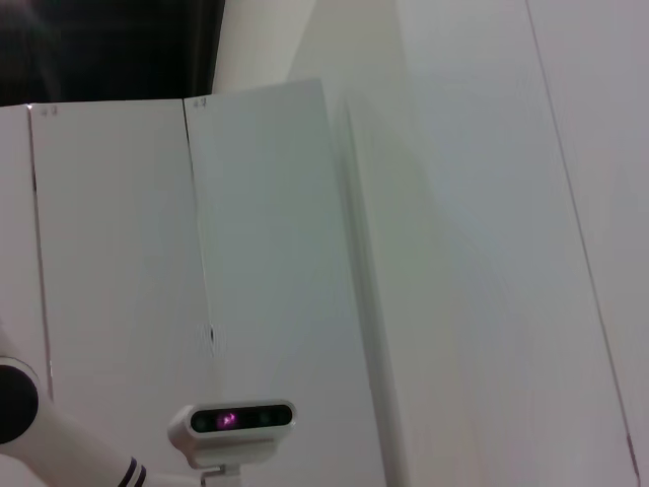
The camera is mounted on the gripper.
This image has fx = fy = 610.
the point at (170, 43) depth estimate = 12 ft
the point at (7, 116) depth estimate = 5 ft
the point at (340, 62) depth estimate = 5 ft
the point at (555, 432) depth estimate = 3 ft
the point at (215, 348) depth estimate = 5 ft
